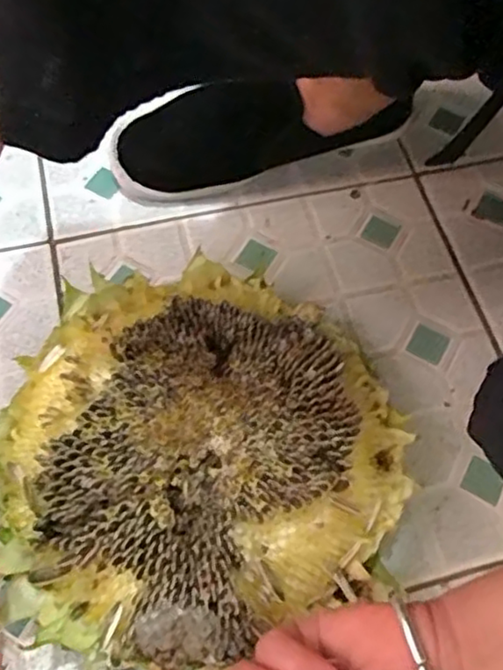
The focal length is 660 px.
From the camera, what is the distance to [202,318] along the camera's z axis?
1.333ft

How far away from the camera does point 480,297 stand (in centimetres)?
49.8

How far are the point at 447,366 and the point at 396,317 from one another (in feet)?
0.16

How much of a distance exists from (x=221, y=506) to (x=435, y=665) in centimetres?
13.1

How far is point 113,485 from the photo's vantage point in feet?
1.17

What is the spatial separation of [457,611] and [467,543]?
14.0 centimetres

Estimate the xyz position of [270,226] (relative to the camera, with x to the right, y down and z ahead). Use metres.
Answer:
(0.015, -0.085, 0.514)

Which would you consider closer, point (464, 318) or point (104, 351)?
point (104, 351)

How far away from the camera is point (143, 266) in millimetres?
498

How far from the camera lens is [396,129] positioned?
55.5 centimetres

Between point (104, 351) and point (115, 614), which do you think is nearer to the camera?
point (115, 614)

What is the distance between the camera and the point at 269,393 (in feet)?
1.26

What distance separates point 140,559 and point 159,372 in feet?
0.34

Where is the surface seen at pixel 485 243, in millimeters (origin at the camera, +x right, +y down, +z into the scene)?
(184, -72, 521)

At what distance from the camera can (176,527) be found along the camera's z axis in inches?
13.84

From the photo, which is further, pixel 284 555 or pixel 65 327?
pixel 65 327

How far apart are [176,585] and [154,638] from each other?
0.03 m

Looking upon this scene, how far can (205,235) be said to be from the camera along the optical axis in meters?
0.51

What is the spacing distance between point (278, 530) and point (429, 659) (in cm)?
11.8

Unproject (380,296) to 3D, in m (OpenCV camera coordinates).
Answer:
(0.096, -0.029, 0.492)

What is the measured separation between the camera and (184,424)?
375mm

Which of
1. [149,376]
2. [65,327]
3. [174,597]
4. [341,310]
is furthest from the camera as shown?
[341,310]

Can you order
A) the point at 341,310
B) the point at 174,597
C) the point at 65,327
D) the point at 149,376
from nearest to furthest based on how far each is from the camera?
the point at 174,597
the point at 149,376
the point at 65,327
the point at 341,310
